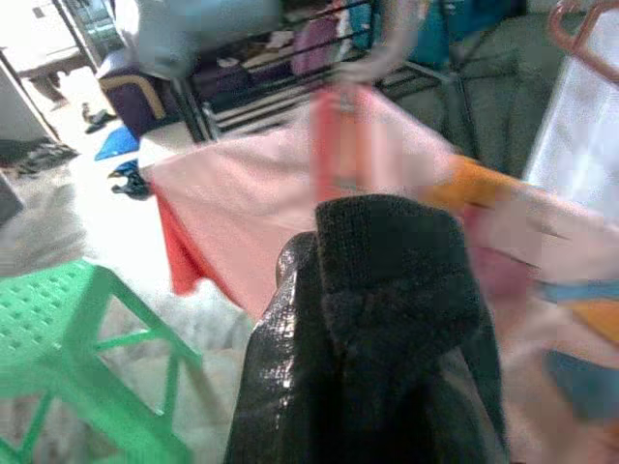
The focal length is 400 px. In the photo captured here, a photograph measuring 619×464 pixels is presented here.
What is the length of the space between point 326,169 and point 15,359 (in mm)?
608

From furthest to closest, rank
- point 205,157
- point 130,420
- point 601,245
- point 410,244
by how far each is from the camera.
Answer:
point 130,420
point 205,157
point 601,245
point 410,244

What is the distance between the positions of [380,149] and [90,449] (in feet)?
3.344

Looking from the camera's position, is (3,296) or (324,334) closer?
(324,334)

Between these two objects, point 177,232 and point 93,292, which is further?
point 93,292

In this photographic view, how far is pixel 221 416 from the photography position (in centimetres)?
90.4

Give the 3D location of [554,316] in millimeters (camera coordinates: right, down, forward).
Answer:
(153, 53, 245)

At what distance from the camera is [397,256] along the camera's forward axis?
6.2 cm

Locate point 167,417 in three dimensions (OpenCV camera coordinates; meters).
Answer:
(-0.299, 0.384, 0.807)

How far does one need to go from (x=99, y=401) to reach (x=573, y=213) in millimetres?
737

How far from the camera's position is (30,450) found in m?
0.860

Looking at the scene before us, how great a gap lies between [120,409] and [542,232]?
732mm

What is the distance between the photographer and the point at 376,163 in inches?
9.21

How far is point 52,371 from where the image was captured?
0.606m

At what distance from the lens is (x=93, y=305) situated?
0.717m

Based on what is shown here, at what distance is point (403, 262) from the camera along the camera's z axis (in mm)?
62

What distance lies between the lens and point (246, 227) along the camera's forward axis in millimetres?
330

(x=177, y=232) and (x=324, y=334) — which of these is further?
(x=177, y=232)

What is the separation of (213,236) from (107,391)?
0.491 meters

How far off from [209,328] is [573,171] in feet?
3.155

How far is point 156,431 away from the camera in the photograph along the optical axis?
2.455ft

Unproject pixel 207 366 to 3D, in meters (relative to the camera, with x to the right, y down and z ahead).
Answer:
(-0.274, 0.354, 1.024)

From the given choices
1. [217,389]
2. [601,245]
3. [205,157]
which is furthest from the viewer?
[217,389]
